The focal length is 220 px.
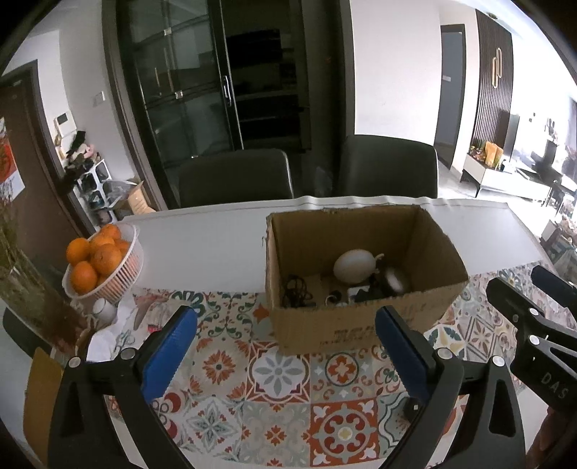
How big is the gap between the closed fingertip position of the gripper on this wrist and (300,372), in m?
0.211

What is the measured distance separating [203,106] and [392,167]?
121.5 cm

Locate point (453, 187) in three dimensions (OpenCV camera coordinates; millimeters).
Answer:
(1936, -674, 1962)

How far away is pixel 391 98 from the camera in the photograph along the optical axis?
99.6 cm

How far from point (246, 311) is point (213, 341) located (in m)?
0.077

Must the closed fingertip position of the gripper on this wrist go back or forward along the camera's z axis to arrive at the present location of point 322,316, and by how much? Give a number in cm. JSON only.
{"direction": "forward", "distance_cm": 7.1}

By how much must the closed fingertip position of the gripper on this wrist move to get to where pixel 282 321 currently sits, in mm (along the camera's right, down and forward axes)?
(-3, 41, 79)

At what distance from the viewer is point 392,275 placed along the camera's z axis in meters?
0.340

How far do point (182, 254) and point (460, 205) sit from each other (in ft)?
2.598

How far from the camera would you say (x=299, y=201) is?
1.904 ft

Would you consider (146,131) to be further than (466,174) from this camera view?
No

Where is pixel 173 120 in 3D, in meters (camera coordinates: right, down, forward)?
(-0.783, -0.870, 1.220)

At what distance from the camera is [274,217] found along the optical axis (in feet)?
0.974

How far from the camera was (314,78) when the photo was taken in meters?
1.137

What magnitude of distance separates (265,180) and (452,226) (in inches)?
21.08

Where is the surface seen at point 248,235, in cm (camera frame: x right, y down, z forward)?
(-8.6, -2.3, 50.2)

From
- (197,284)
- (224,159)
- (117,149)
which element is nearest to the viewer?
(197,284)

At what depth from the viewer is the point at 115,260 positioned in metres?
0.353

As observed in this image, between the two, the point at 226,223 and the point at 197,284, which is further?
the point at 226,223

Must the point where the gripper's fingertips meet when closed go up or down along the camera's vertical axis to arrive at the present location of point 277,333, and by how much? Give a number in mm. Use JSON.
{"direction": "down", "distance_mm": 65}

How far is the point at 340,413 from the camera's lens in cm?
22.9

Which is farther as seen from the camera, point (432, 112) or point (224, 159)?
point (432, 112)

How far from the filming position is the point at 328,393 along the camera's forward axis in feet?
0.830

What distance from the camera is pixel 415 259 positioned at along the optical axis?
319 millimetres

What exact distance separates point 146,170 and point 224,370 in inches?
65.35

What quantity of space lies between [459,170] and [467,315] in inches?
108.60

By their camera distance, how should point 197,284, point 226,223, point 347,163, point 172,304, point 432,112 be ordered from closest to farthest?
point 172,304 < point 197,284 < point 226,223 < point 347,163 < point 432,112
